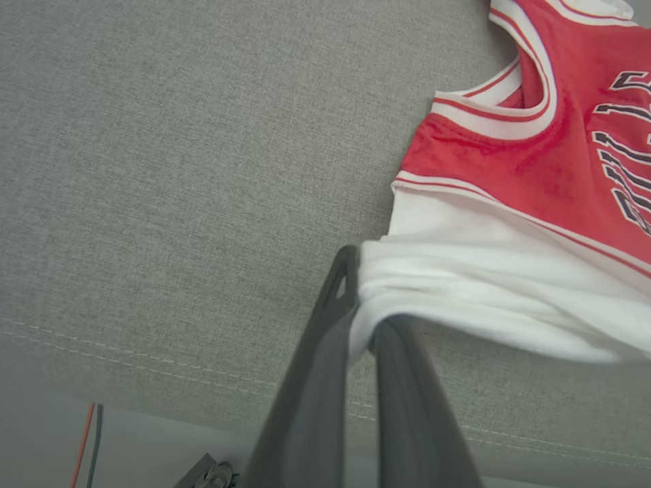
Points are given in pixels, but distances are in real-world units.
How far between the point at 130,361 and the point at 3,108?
0.149m

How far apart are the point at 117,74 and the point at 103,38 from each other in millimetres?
28

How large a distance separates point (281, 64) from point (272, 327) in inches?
6.26

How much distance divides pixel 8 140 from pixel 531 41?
32.7cm

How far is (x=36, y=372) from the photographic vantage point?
0.161 metres

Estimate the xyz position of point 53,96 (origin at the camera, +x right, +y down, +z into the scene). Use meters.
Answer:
(-0.147, -0.080, 0.179)

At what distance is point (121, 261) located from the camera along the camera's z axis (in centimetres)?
16.9

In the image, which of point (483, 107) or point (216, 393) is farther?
point (483, 107)

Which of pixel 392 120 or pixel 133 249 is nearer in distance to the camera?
pixel 133 249

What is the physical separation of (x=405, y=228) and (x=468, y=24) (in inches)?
8.11

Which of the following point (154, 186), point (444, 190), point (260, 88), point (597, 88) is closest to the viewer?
point (444, 190)

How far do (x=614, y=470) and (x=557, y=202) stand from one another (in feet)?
0.574

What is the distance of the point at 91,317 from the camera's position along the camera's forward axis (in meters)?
0.165

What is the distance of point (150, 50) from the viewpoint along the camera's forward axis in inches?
7.69

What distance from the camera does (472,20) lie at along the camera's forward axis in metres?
0.247

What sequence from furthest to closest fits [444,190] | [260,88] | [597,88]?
1. [597,88]
2. [260,88]
3. [444,190]

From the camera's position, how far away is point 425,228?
0.151m

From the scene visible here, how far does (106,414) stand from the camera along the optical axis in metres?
0.172

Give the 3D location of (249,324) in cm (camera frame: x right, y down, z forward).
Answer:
(-3.8, 4.1, 17.3)

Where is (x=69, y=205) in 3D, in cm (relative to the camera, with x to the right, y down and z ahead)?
(-12.8, -1.9, 16.9)

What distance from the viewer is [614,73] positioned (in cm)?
23.4

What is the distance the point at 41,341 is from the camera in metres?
0.161

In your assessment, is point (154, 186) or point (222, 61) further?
point (222, 61)
